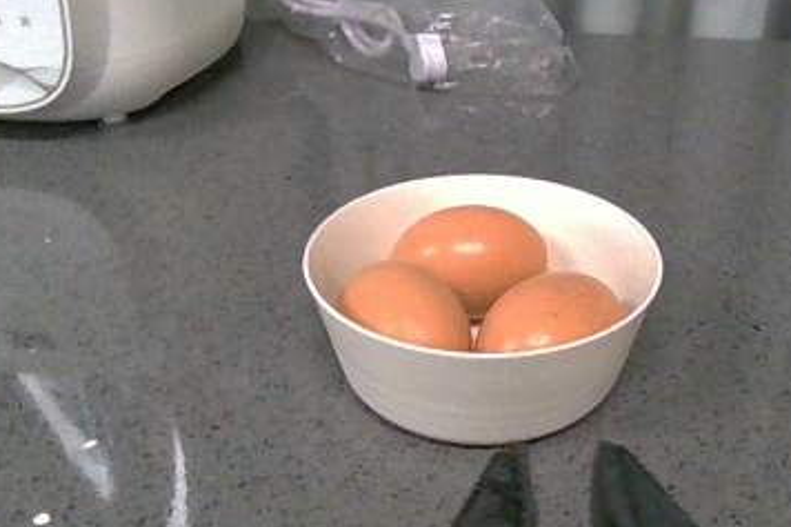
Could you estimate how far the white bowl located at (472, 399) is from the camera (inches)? 10.3 in
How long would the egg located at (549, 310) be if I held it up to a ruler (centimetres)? 4.4 cm
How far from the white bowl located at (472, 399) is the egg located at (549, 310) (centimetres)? 3.6 cm
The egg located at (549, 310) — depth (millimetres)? 271 mm
